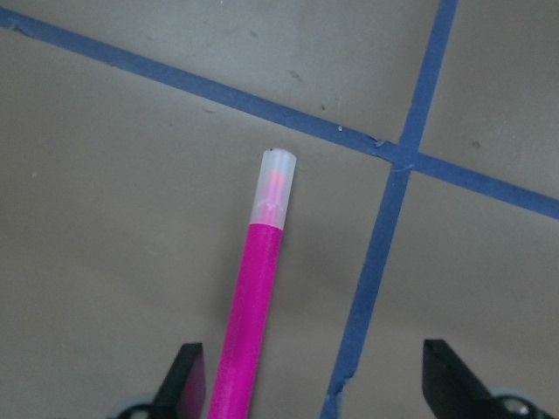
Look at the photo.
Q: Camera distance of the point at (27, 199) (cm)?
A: The point at (27, 199) sits about 18.3 cm away.
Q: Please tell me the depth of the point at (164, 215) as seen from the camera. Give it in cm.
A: 18.6 cm, roughly.
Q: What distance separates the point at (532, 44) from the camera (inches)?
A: Somewhere near 8.6 in.
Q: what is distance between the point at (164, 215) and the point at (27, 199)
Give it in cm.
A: It comes to 6.2 cm.
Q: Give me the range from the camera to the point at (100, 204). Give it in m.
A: The camera is 0.185 m from the point at (100, 204).
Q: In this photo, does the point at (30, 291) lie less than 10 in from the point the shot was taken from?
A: yes
